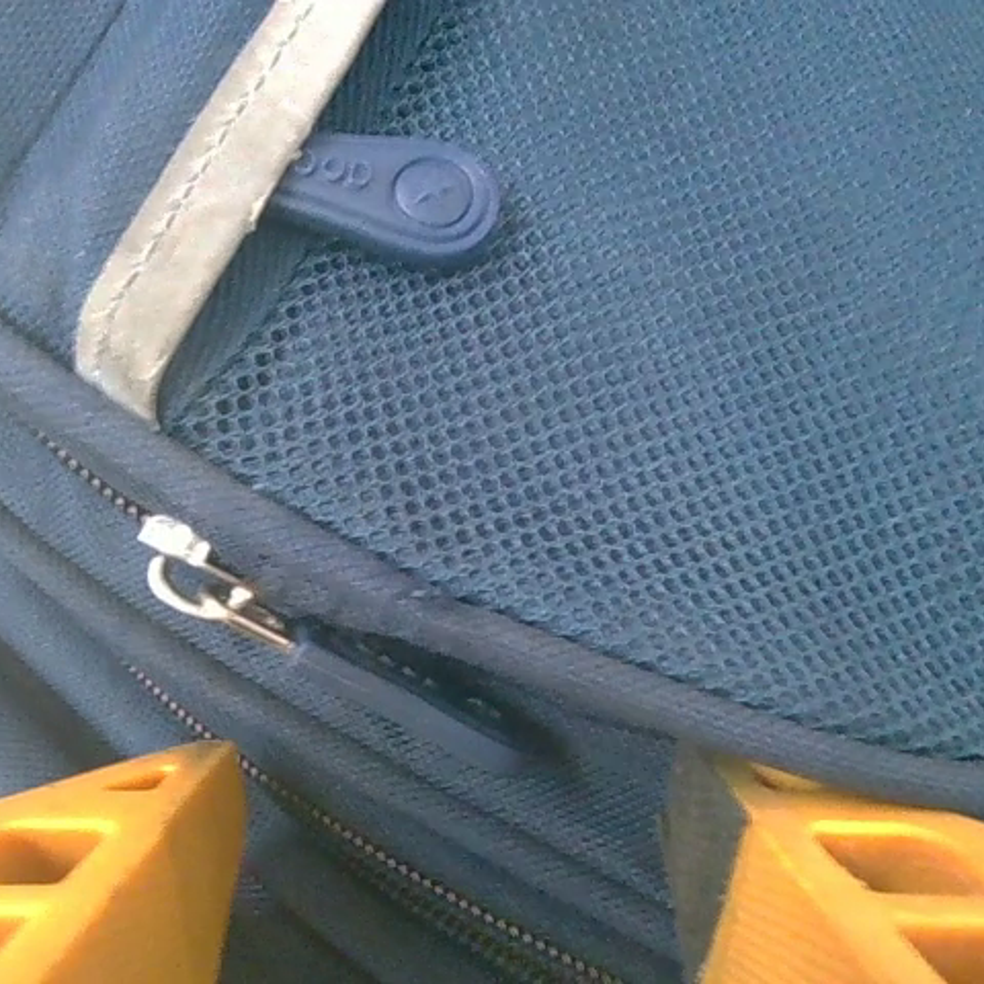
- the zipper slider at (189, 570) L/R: Left
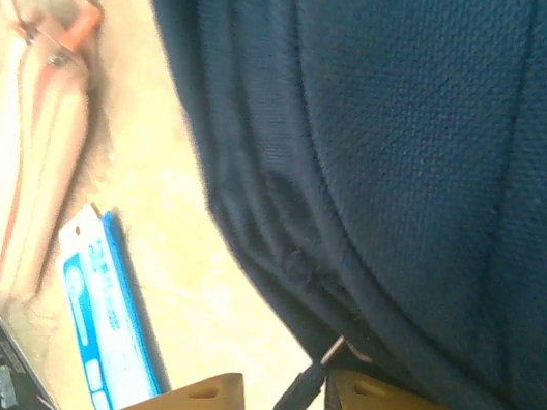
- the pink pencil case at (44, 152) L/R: Left
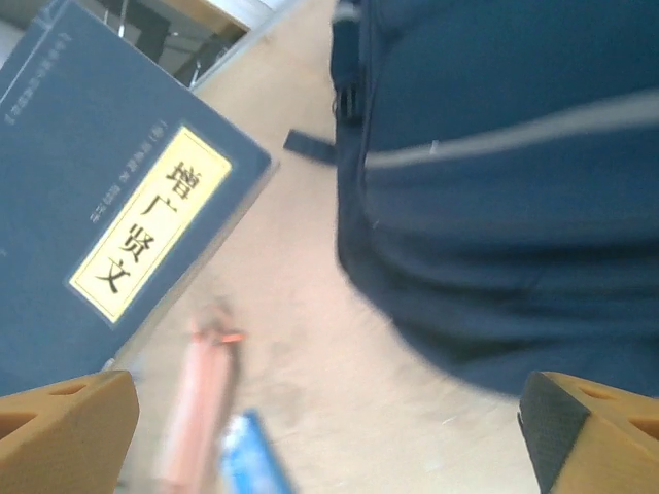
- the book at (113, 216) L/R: Left
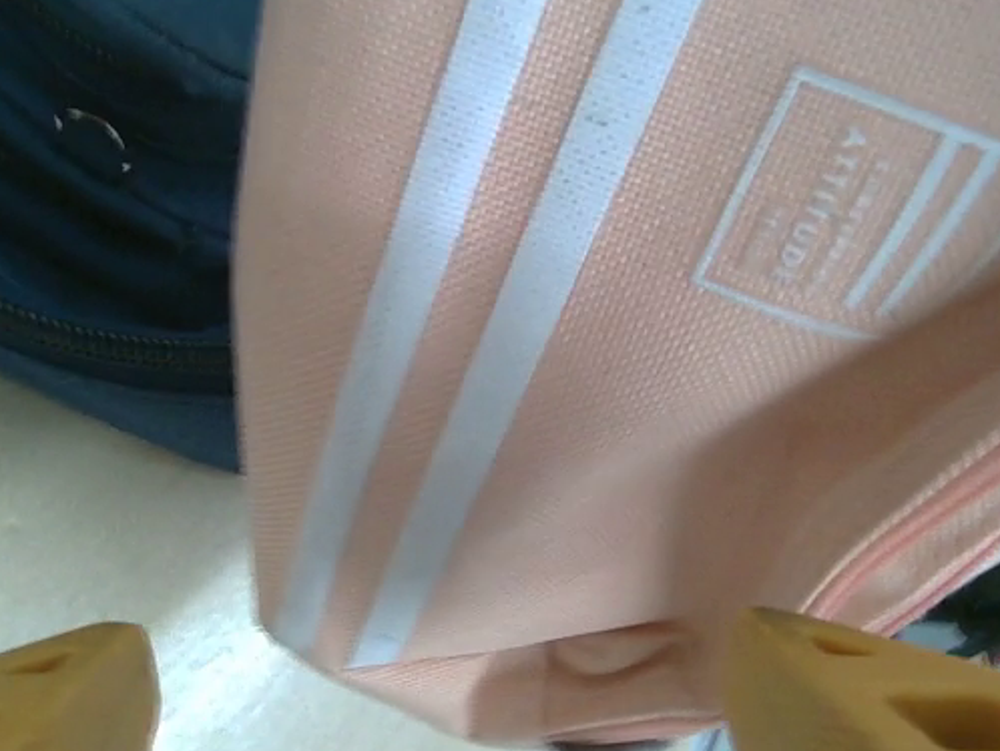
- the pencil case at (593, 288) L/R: Right
